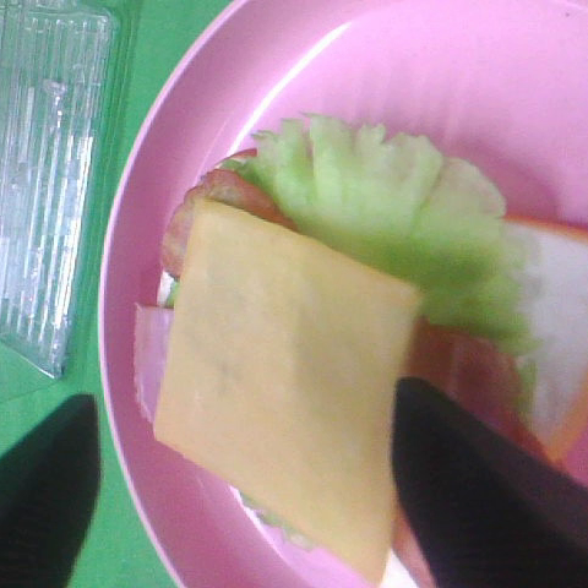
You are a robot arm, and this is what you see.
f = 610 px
Check the distance from my fingertips to the plate at pixel <512, 85>.
(1) 6.8 centimeters
(2) 10.8 centimeters
(3) 17.1 centimeters
(4) 27.2 centimeters
2

